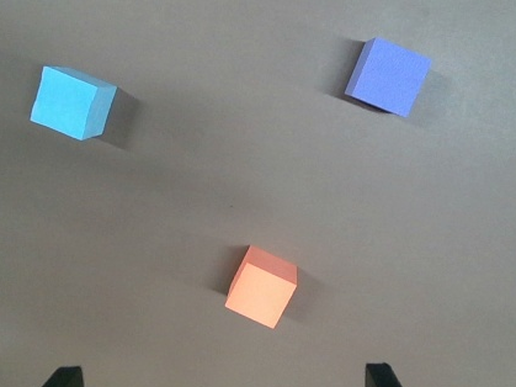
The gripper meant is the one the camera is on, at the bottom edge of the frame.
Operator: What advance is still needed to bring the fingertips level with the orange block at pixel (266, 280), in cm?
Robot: 35.8 centimeters
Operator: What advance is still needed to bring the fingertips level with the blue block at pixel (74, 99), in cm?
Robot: 33.9 centimeters
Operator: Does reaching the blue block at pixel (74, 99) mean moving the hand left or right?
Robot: Left
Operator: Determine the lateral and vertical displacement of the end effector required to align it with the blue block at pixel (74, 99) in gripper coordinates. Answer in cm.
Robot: 17.2 centimeters to the left, then 12.3 centimeters up
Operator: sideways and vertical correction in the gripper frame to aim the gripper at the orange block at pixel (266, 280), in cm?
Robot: 2.5 centimeters to the right, then 7.2 centimeters down
